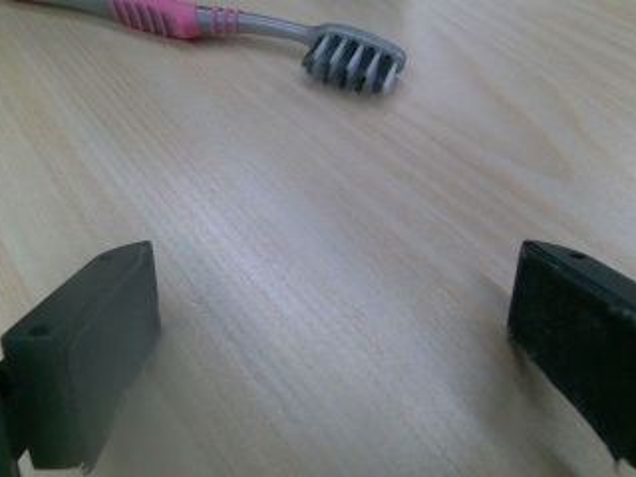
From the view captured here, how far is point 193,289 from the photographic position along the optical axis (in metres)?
0.105

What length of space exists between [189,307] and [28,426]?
0.046 metres

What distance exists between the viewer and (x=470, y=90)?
142 mm

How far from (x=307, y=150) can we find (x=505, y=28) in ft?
0.300

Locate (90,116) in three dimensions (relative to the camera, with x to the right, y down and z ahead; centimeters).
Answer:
(-7.1, -3.8, 13.0)

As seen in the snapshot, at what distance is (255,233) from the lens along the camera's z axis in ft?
0.372

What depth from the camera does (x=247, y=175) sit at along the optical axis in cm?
12.2

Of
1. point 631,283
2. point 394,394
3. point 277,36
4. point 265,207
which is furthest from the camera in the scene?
point 277,36

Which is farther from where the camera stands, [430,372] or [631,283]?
[430,372]

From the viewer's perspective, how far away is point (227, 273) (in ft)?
0.353

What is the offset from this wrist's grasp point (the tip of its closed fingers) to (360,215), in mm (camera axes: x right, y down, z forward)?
(9, -13, 5)

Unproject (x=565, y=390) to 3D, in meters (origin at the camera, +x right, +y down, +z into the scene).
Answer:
(0.043, 0.026, 0.077)

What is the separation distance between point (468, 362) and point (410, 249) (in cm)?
3.1

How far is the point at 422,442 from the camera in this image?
0.092m

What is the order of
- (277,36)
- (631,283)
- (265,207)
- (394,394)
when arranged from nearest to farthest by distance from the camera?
(631,283) → (394,394) → (265,207) → (277,36)

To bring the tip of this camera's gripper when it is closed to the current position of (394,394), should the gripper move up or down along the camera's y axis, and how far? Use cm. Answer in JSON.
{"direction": "down", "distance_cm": 2.8}

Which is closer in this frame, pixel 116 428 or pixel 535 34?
pixel 116 428

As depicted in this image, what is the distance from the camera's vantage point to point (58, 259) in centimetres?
10.6

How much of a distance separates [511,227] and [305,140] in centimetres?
6.3

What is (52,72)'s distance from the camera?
0.139 metres

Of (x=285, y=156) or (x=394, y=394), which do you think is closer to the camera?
(x=394, y=394)

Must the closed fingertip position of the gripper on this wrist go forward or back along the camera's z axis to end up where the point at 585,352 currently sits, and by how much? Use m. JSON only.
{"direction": "back", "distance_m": 0.041}

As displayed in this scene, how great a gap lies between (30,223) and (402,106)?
11.3 cm

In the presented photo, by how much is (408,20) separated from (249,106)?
0.070 m

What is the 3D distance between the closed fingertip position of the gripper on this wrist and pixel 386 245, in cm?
1.6

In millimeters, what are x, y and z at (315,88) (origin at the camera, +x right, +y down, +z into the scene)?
(-1, -49, 140)

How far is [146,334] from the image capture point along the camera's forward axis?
0.088m
